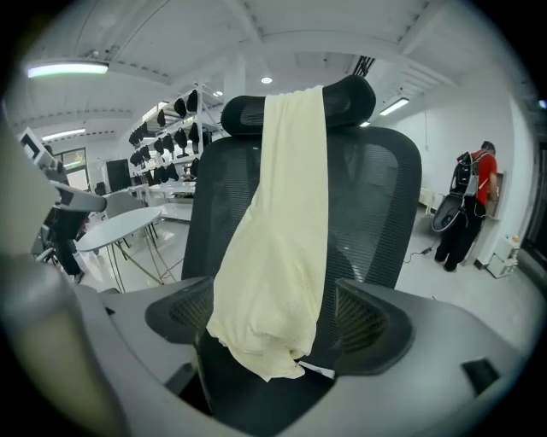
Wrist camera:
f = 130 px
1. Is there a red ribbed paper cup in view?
No
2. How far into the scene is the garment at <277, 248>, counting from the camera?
182 mm
